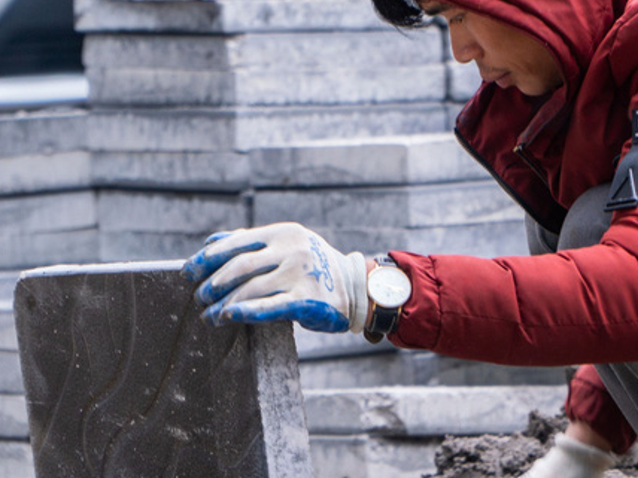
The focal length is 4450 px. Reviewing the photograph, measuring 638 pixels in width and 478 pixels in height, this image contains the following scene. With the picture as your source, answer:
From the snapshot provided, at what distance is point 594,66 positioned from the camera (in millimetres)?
5458

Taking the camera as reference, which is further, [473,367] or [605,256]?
[473,367]

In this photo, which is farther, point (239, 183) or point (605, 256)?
point (239, 183)

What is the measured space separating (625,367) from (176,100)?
3.44m

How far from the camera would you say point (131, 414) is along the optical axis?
5.69 meters

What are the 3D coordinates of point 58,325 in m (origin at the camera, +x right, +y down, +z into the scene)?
(-0.34, 0.11, 5.77)

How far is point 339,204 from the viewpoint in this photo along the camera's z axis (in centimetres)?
850

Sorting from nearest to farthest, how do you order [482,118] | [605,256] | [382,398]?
[605,256]
[482,118]
[382,398]

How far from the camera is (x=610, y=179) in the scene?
224 inches

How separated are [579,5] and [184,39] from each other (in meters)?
3.83

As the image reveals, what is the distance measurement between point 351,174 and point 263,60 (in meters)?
0.74

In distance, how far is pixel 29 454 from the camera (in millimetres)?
8335

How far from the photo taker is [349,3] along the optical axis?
9.34 metres

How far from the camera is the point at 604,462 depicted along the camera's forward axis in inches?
256

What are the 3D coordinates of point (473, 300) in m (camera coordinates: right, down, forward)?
(0.18, 0.07, 5.08)

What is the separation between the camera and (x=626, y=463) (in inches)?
306

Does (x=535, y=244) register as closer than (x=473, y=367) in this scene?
Yes

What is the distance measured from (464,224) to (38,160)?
1.42 meters

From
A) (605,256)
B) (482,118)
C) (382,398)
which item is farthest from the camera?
(382,398)

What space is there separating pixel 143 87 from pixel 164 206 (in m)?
0.32

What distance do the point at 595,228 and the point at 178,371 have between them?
1.81 feet

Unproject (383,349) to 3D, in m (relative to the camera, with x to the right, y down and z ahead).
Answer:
(0.12, 0.21, 8.31)

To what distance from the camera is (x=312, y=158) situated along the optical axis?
28.0ft
